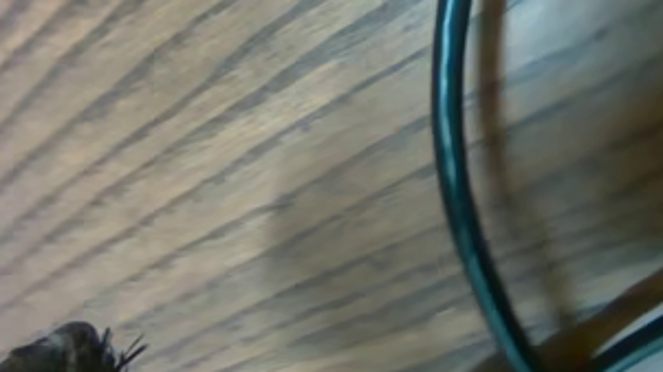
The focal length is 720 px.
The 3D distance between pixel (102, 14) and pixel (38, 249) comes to two inches.
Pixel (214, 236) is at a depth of six inches.
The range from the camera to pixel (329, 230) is five inches.
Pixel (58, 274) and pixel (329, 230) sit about three inches from each other.
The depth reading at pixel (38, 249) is seven inches.
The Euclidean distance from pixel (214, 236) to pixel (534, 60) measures three inches.
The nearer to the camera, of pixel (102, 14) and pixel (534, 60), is pixel (534, 60).
